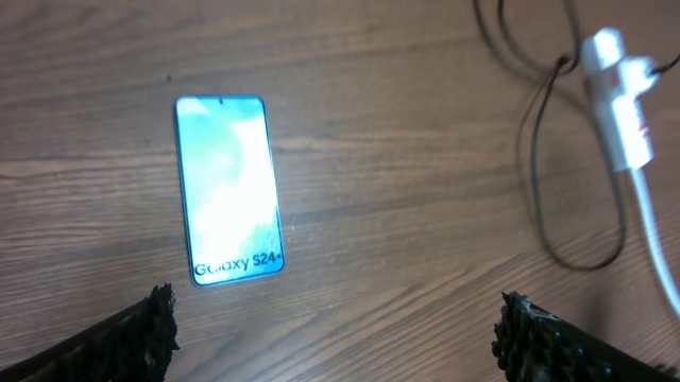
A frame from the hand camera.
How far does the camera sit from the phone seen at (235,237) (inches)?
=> I'd say 11.3 in.
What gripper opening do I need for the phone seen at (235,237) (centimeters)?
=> Looks like 7.5 cm.
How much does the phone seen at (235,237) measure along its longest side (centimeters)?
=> Probably 15.8 cm.
